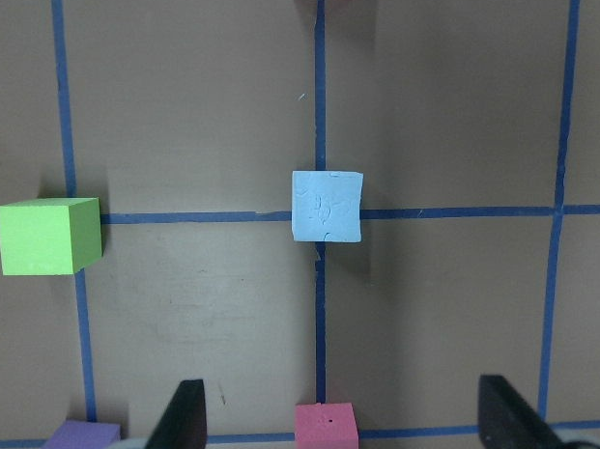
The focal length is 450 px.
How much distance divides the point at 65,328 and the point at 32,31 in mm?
286

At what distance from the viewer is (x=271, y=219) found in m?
0.442

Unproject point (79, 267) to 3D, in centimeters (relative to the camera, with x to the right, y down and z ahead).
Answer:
(-19.4, 3.8, 39.6)

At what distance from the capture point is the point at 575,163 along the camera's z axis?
44.2cm

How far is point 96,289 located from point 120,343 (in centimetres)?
6.1

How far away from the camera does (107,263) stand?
445mm

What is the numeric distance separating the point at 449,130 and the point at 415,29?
0.100 m

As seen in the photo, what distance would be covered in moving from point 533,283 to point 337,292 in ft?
0.666

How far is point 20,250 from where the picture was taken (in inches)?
14.95

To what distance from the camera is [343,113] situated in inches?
16.89

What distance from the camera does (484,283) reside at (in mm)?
458

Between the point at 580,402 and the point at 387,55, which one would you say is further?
the point at 580,402

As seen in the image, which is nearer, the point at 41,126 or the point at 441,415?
the point at 41,126

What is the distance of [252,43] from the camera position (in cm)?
41.7

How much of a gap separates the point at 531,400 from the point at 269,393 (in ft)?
0.930

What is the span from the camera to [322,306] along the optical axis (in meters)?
0.458

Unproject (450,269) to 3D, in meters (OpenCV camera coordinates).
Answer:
(0.154, 0.046, 0.455)

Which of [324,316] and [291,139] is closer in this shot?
[291,139]

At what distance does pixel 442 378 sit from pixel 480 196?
7.73 inches

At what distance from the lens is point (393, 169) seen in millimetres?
438

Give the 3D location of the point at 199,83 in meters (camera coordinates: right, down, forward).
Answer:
(-0.094, -0.132, 0.421)
